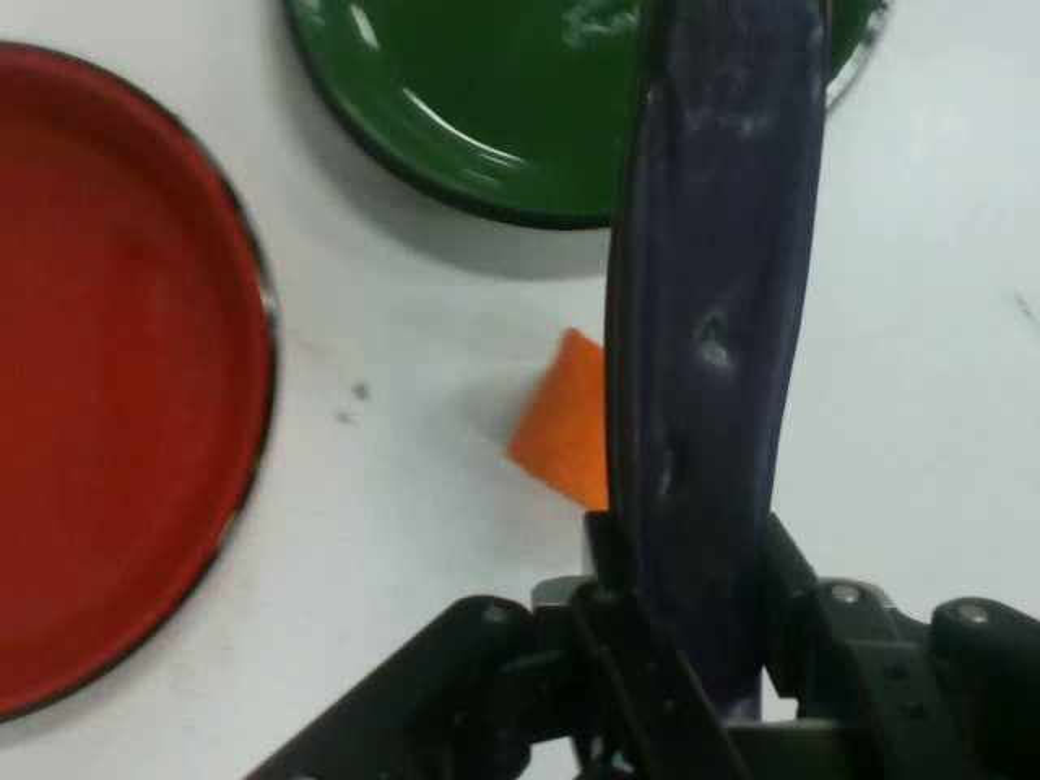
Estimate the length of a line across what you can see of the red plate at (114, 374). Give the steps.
Physical size ≈ 19.1 cm
Edges: (137, 91), (137, 645)
Apparent size = 645 − 91 = 554 px
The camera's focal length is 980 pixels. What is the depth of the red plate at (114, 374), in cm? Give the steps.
Depth = focal length × physical size / apparent size = 980 × 19.1 / 554 = 33.8 cm
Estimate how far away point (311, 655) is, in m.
0.352
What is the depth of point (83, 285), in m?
0.364
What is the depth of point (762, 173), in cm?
15.3
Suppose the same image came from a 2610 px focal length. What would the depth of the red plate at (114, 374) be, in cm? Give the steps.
Depth = focal length × physical size / apparent size = 2610 × 19.1 / 554 = 90.0 cm
